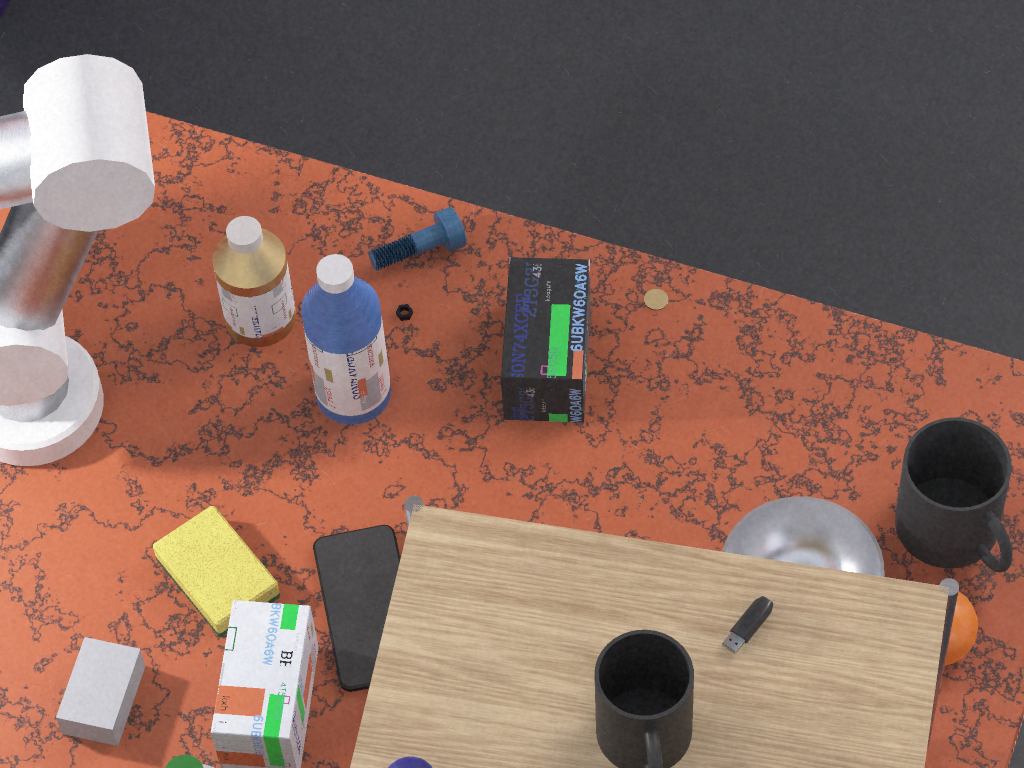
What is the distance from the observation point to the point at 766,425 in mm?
2625

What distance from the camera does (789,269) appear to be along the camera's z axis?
3467 millimetres

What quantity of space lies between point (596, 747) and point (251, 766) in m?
0.39

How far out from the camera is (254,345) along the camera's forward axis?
2684 mm

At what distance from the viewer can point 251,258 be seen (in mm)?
2595

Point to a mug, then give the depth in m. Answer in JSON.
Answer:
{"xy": [954, 495], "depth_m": 2.579}

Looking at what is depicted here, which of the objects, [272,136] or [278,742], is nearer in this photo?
[278,742]

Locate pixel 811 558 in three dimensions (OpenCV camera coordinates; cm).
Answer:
(25.0, 14.6, 255.1)

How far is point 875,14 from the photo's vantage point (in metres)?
3.65

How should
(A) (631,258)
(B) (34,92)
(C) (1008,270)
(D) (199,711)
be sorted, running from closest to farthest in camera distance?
1. (B) (34,92)
2. (D) (199,711)
3. (A) (631,258)
4. (C) (1008,270)

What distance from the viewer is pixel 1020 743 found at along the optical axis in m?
3.15

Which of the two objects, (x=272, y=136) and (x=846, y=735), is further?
(x=272, y=136)

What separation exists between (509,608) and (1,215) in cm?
77.1

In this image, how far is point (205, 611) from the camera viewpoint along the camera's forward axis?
2.52 metres

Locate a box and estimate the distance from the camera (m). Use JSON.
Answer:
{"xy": [265, 686], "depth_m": 2.428}

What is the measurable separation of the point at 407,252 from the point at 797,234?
2.929 feet

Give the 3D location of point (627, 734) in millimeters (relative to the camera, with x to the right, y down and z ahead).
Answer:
(80, 242, 2113)

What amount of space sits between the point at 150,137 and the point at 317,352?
365 millimetres

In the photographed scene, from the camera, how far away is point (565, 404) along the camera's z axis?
102.71 inches
